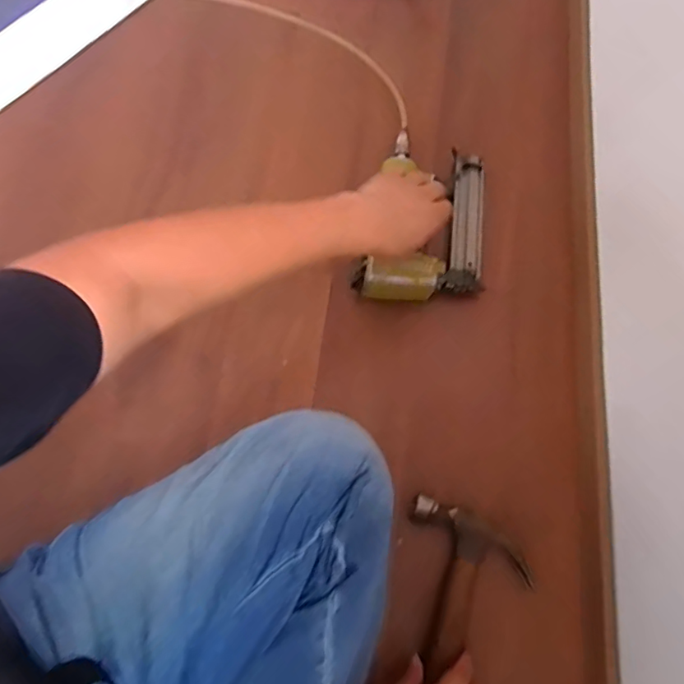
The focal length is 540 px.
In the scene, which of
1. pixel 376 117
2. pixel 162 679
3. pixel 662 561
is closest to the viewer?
pixel 162 679

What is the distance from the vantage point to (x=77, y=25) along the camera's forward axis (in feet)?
2.86

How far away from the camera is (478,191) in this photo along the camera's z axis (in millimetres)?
748

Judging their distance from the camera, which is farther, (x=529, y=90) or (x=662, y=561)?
(x=529, y=90)

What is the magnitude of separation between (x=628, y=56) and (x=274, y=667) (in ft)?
3.04

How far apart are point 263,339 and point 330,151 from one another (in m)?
0.31

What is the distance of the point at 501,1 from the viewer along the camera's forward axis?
900 mm

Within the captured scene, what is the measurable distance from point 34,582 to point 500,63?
0.93m

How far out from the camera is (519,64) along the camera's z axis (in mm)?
856

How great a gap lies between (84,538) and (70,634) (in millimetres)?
86

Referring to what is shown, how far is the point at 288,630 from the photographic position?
0.49m

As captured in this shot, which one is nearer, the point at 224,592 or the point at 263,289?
the point at 224,592

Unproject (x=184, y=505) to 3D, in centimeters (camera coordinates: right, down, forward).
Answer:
(-14.1, 14.6, 49.3)

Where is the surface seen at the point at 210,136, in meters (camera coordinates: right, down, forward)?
(-0.206, -0.325, 0.845)

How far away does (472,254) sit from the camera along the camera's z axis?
2.333ft

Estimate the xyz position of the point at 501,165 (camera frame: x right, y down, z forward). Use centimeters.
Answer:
(23.8, -26.3, 78.8)

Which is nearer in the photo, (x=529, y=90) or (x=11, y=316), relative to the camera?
(x=11, y=316)

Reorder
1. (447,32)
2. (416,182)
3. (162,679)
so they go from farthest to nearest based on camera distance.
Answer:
(447,32), (416,182), (162,679)

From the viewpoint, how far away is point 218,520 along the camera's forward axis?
0.48m

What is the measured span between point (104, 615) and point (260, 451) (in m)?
0.18

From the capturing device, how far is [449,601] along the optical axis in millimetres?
590

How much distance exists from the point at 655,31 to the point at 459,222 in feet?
1.37

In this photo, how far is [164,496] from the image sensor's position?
50.8 centimetres
